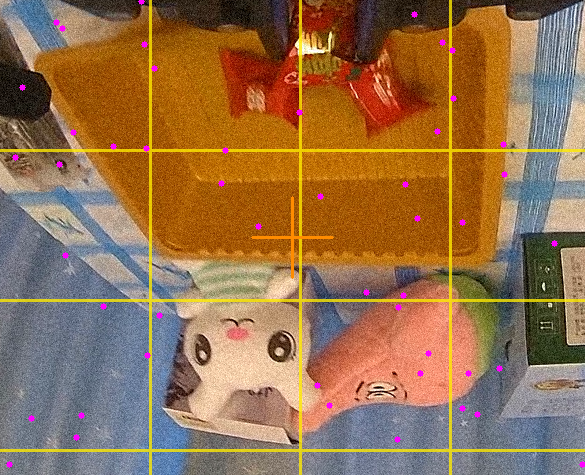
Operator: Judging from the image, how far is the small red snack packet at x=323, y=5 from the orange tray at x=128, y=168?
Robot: about 27.2 centimeters
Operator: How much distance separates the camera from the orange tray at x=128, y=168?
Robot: about 36.7 centimeters
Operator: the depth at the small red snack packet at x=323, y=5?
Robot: about 13.0 centimeters
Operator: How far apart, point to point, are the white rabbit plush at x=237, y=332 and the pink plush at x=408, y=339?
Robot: about 16.2 centimeters
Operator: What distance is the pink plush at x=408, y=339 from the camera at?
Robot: about 47.7 centimeters
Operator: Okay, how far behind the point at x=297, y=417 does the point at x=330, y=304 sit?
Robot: about 14.1 centimeters
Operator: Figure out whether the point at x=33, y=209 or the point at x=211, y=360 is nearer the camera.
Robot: the point at x=211, y=360
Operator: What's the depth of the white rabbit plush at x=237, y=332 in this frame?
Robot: about 46.2 centimeters
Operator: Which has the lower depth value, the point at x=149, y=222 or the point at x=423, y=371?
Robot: the point at x=149, y=222
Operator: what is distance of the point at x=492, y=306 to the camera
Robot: about 50.3 centimeters
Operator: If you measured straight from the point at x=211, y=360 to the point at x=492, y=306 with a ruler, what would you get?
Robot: about 28.9 centimeters
